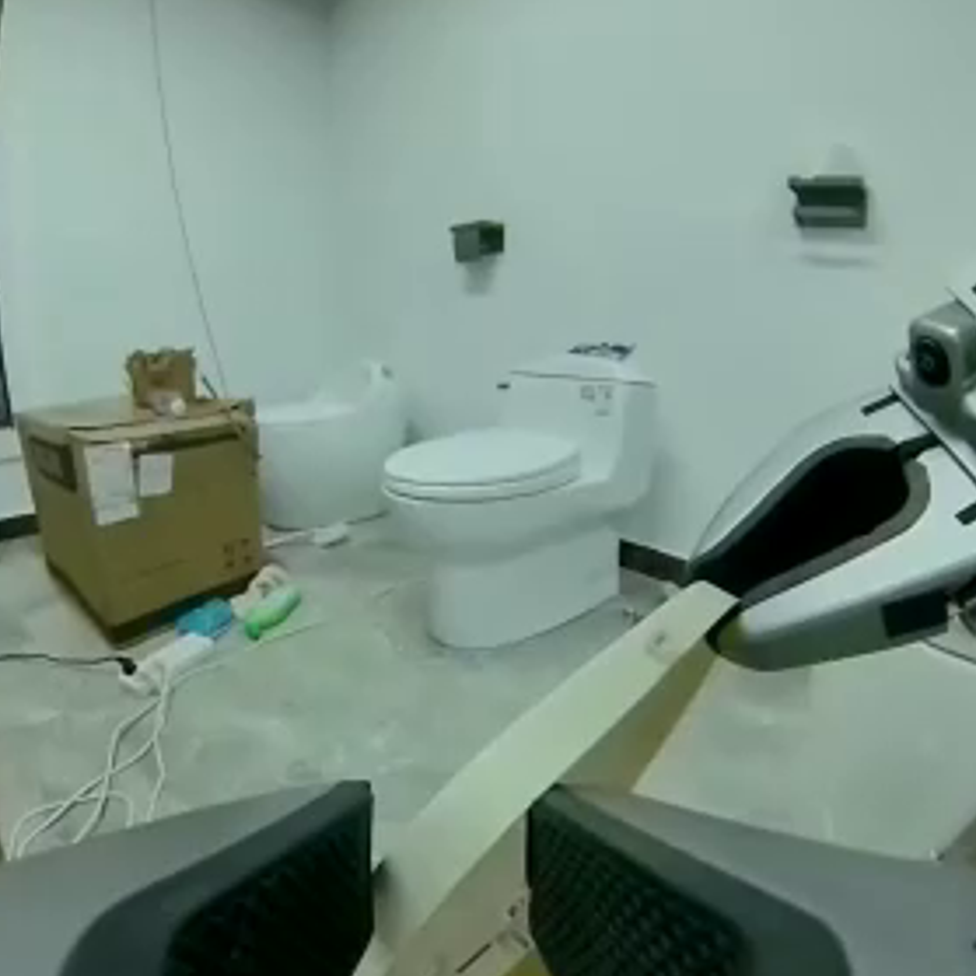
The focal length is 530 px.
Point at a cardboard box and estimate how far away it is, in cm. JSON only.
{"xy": [148, 505], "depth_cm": 120.6}
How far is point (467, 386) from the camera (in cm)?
209.0
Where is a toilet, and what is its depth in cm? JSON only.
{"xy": [505, 512], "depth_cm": 110.3}
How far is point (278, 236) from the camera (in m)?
2.341
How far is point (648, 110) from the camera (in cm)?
125.9
